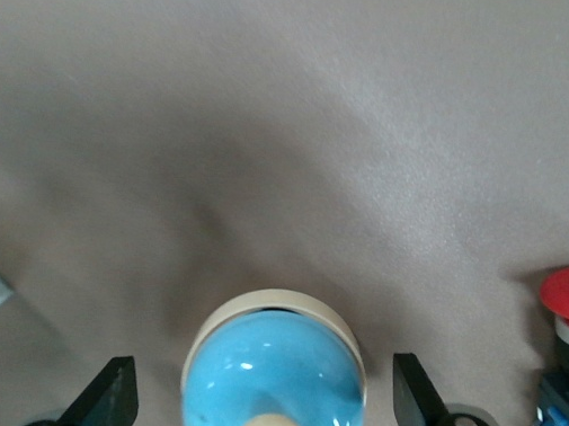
> Could you tell me how far apart the spot at [170, 120] and the bell at pixel [273, 393] really are? A rough figure will do.
Approx. 0.09 m.
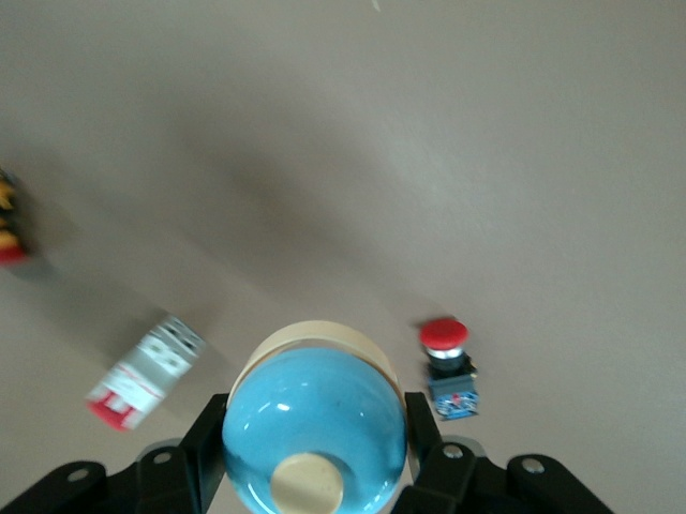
> Could you tell me how far apart the blue bell at pixel [314, 423] and the spot at [384, 367] really are? A rough figure will do.
Approx. 0.03 m.
